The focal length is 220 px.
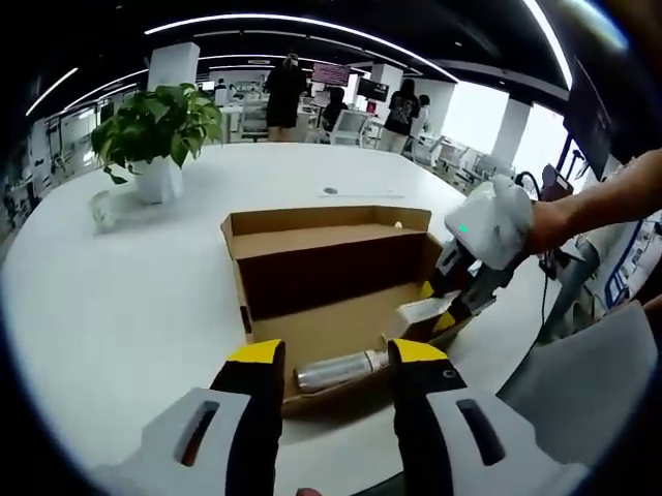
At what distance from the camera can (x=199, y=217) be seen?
40.2cm

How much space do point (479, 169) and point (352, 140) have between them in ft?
9.707

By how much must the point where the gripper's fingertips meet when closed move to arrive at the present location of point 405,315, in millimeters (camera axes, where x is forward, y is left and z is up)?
(103, -78, -27)

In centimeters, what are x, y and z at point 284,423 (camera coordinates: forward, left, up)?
(16.6, 5.5, -18.3)

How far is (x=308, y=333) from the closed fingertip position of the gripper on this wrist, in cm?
15.0

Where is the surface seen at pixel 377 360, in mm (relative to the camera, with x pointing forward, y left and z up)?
(218, -43, -127)

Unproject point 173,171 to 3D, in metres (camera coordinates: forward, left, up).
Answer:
(0.406, 0.412, 0.189)

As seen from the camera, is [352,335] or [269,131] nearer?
[352,335]

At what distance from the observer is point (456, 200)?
0.795 m

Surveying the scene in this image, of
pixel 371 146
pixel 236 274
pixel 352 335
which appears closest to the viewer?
pixel 236 274

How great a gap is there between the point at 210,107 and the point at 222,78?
673.3 cm

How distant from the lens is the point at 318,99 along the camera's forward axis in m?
2.556

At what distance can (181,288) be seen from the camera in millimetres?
263

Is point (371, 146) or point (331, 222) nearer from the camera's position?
point (331, 222)

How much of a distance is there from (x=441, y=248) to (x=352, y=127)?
8.923 ft

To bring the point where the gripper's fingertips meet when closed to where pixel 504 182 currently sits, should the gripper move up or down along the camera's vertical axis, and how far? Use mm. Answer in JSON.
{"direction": "up", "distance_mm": 102}

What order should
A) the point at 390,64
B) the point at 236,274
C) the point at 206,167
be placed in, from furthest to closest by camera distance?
the point at 390,64 → the point at 206,167 → the point at 236,274

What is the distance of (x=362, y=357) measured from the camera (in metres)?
0.217

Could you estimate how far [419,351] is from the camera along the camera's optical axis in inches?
3.69

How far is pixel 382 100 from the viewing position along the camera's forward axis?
339.6cm

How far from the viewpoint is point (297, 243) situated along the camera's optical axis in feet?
0.918

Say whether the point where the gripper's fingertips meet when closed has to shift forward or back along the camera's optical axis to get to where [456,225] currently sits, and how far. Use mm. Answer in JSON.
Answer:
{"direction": "forward", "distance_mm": 46}

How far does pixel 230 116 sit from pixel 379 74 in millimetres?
4949

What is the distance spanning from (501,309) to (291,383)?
0.418 meters

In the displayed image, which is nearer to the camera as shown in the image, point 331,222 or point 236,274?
point 236,274

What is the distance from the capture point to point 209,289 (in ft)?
0.906

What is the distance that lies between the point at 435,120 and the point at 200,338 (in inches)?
258.52
